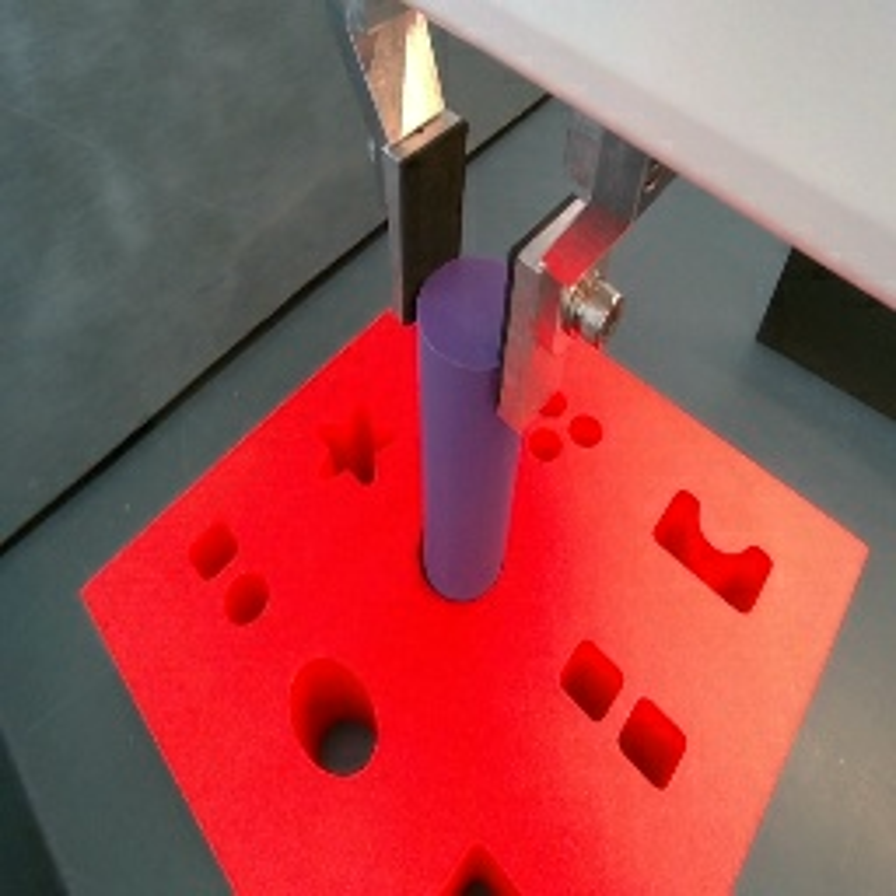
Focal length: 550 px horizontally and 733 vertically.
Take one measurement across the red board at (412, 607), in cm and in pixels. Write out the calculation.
Physical size ≈ 29.6 cm
Opposite edges: (89, 607), (845, 607)
Size in pixels = 845 - 89 = 756 px
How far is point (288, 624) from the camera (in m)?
0.213
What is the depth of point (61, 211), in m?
0.299
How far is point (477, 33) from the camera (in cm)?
8.0
